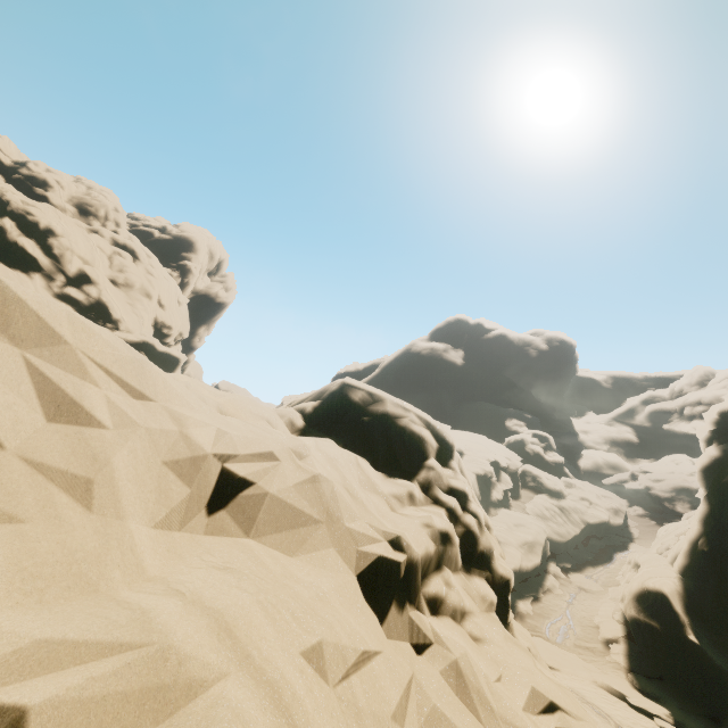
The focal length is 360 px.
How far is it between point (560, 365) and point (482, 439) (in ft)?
131

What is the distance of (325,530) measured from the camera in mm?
4656

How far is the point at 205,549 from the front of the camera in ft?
11.1

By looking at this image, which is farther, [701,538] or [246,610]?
[701,538]

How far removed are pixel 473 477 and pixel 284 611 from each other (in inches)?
1490

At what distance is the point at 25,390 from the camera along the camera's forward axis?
303 cm

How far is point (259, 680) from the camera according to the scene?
7.46ft

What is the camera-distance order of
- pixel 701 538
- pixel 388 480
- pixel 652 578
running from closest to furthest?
pixel 388 480 < pixel 701 538 < pixel 652 578

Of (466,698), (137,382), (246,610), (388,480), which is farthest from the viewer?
(388,480)

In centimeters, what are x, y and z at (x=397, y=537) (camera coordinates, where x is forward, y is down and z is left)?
(522, 249, -48)

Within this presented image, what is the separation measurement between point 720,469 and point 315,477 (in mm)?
28941

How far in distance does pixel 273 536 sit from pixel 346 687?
1567 millimetres

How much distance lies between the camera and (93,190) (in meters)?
50.8

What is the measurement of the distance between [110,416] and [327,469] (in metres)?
2.93

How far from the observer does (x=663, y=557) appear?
27.3 metres

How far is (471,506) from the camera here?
8.16 meters

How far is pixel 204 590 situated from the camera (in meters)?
2.75

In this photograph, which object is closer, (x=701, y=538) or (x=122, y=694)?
(x=122, y=694)

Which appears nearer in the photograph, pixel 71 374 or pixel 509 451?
pixel 71 374

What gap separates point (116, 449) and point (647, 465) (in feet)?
244

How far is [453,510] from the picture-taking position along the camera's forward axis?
771cm

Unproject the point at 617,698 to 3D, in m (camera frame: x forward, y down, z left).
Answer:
(20.31, 18.69, -14.12)

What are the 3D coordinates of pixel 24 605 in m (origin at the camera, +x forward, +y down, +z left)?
(2.09, 1.39, 1.95)
